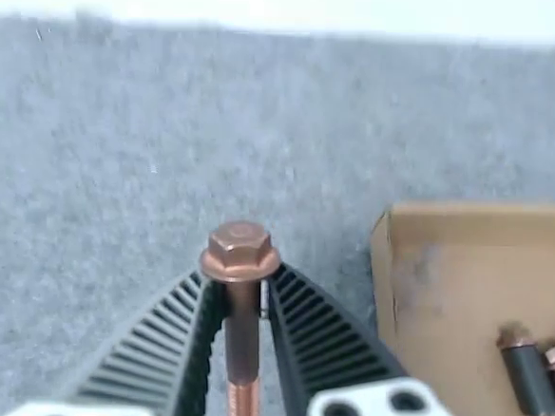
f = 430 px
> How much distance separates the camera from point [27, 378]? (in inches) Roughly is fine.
around 9 in
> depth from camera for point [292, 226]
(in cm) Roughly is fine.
around 28 cm
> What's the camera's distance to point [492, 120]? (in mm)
around 323 mm
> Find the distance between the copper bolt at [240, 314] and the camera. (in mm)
around 116 mm
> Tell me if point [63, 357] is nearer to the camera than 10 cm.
no
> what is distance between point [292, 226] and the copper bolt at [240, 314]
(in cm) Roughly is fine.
around 17 cm
